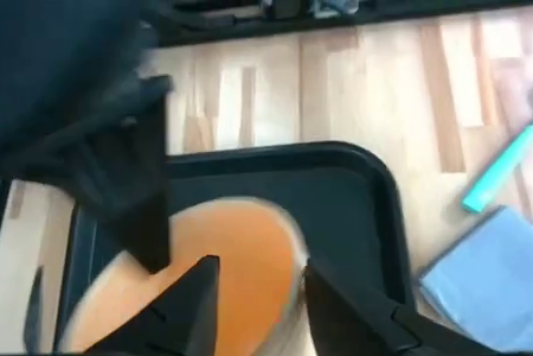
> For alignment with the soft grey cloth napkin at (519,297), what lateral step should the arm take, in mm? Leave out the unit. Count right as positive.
+243
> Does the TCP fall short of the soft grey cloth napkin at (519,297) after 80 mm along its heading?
yes
